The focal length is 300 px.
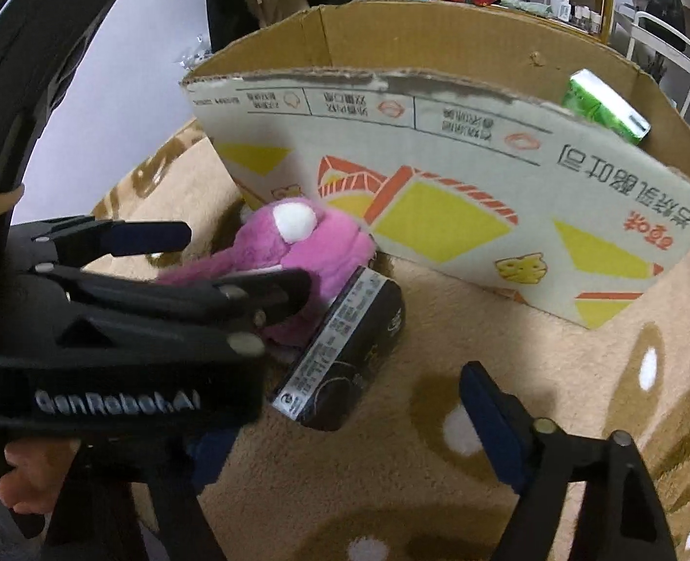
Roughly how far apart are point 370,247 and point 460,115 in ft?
0.240

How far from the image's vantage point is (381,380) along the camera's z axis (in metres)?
0.144

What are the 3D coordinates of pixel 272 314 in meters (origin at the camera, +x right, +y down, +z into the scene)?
(-0.024, 0.011, 0.096)

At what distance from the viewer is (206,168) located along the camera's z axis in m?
0.260

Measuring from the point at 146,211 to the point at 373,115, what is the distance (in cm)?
27.7

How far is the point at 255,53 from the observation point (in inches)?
5.74

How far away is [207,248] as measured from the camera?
203 mm

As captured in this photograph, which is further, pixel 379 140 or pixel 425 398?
pixel 425 398

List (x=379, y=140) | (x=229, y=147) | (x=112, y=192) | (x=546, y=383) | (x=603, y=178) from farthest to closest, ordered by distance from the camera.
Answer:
(x=112, y=192) > (x=229, y=147) > (x=546, y=383) > (x=379, y=140) > (x=603, y=178)

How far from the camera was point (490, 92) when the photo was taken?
0.063 m

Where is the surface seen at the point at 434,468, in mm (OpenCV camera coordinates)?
(42, 90, 120)

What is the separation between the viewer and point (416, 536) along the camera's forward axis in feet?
0.342

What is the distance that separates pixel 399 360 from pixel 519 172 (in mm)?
104

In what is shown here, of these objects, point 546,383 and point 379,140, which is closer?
point 379,140

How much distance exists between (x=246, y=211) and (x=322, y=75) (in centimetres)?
14.5

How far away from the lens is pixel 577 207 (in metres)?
0.078

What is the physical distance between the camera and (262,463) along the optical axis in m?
0.135

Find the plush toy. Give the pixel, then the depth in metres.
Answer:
(301, 247), 0.122 metres
